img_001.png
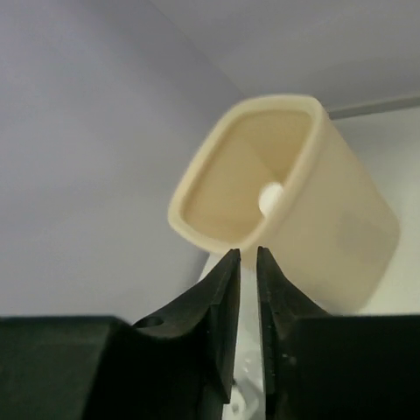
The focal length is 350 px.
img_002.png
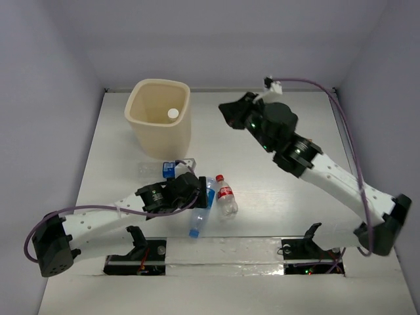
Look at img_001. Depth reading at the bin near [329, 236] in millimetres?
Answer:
390 millimeters
